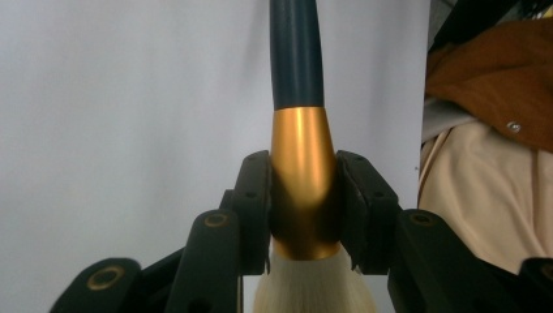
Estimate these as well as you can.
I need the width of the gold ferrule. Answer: About 1.6 cm.
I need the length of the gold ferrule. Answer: About 4.0 cm.
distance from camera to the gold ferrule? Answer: About 7.3 cm.
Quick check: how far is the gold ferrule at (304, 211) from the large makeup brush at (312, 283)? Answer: About 1.8 cm.
